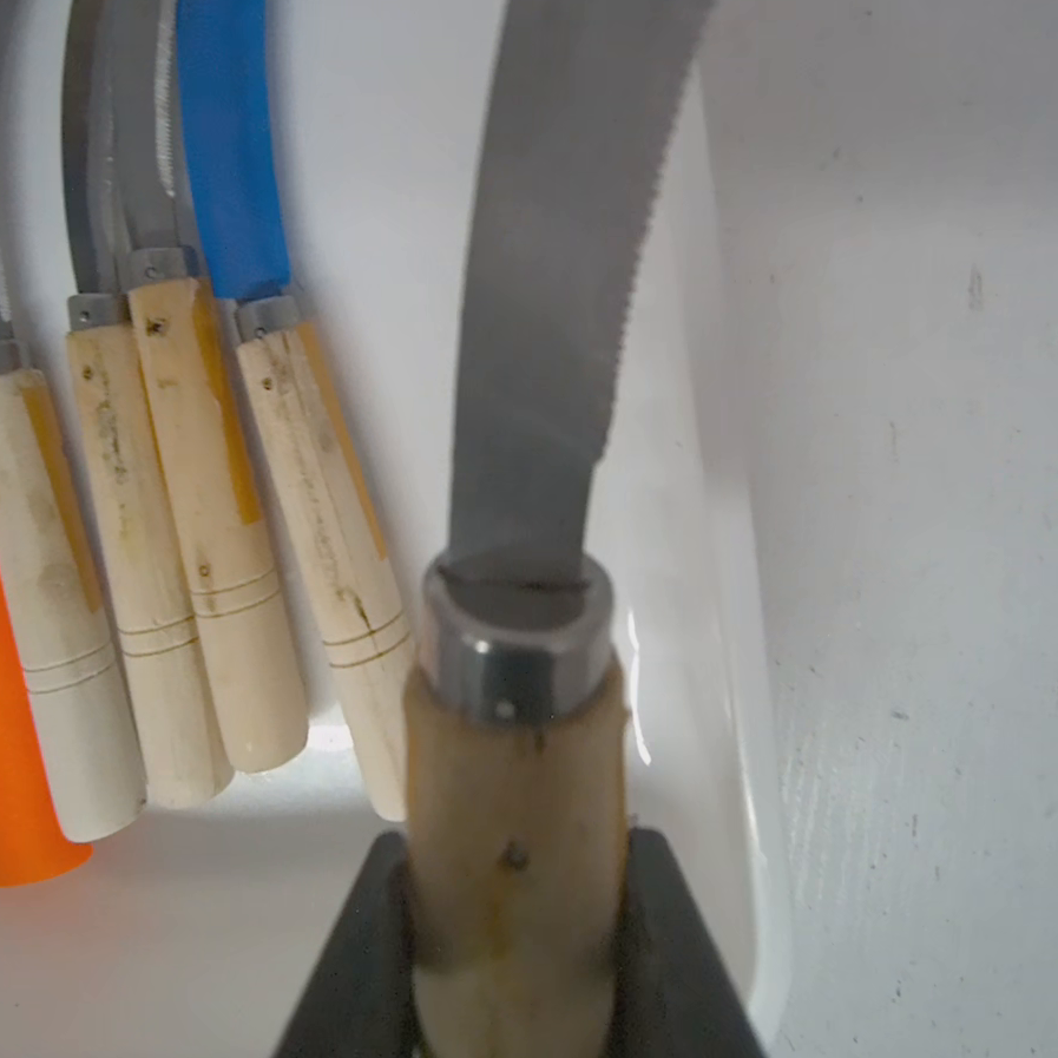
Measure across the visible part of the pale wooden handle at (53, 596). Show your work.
Actual size ≈ 13.0 cm
Opposite edges: (1, 374), (109, 833)
Size in pixels = sqrt((109 - 1)^2 + (833 - 374)^2) = 472 px
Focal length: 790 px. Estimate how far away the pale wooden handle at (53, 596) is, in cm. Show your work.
Depth = focal length * actual size / size in pixels = 790 * 13.0 / 472 = 21.8 cm
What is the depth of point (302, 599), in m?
0.232
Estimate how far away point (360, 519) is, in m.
0.214
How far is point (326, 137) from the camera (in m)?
0.215
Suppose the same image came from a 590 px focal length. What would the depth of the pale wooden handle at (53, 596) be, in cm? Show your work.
Depth = focal length * actual size / size in pixels = 590 * 13.0 / 472 = 16.2 cm
